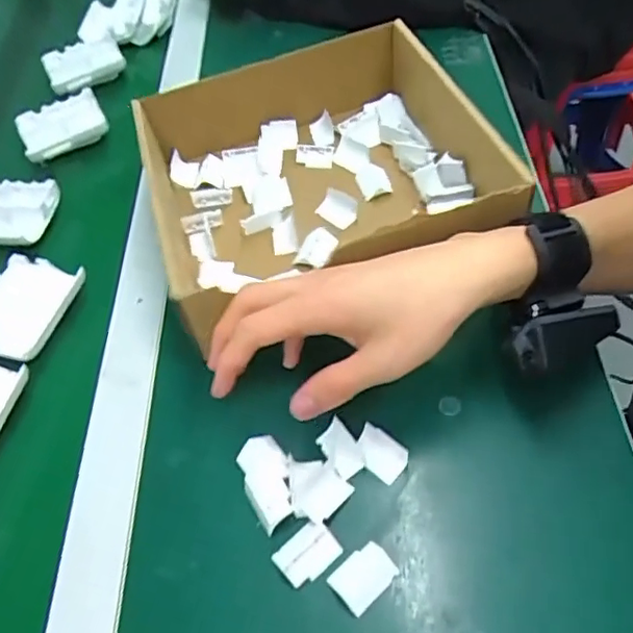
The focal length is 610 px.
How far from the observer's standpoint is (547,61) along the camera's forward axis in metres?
0.87

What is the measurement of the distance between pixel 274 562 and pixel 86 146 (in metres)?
0.43

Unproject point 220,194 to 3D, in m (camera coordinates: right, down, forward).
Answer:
(-0.081, -0.103, 0.514)

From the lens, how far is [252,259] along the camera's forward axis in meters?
0.48

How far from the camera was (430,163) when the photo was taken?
48.9 cm

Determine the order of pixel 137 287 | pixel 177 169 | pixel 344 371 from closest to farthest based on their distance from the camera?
pixel 344 371
pixel 137 287
pixel 177 169

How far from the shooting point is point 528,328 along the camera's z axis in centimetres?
34.2

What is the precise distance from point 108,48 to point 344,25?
0.829 feet

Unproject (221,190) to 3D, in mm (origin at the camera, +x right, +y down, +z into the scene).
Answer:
(-80, -107, 517)

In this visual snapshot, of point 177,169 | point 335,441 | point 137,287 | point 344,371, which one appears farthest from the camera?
point 177,169

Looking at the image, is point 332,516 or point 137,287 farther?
point 137,287

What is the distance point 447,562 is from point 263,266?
9.80 inches

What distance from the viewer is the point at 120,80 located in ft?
2.21

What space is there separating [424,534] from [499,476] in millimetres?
57

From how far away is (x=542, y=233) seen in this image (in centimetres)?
33.8

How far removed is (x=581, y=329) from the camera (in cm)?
35.9

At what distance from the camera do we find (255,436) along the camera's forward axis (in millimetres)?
388

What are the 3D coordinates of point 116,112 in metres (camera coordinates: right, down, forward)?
(-0.225, -0.229, 0.688)

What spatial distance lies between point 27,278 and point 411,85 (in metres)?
0.35

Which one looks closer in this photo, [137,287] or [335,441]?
[335,441]

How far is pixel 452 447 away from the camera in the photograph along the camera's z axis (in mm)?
371

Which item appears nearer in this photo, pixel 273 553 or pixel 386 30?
pixel 273 553

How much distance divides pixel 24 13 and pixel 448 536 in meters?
1.37
